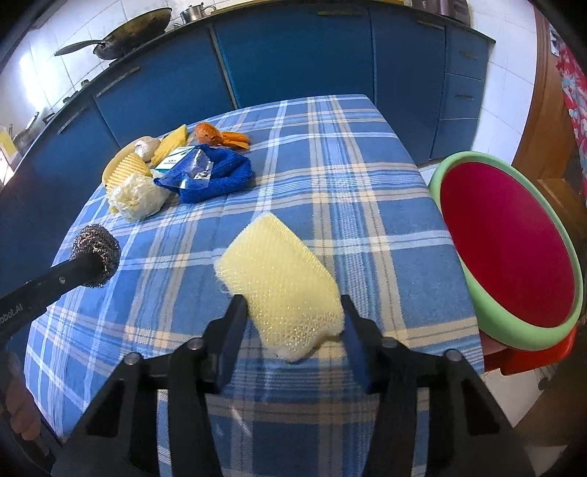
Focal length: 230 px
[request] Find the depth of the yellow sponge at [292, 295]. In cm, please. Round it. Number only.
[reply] 11
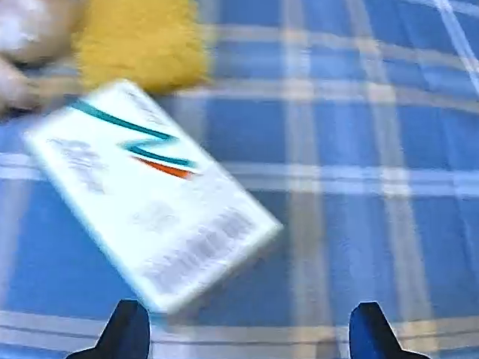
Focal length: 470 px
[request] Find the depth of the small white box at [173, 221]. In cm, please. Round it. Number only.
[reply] 15
